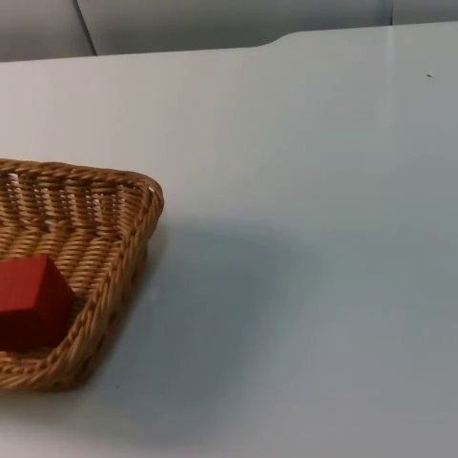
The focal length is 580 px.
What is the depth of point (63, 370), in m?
0.377
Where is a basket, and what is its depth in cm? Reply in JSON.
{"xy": [144, 204], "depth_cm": 45.8}
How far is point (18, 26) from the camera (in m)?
0.778
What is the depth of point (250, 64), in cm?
70.7
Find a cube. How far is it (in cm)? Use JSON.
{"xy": [29, 301], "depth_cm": 40.8}
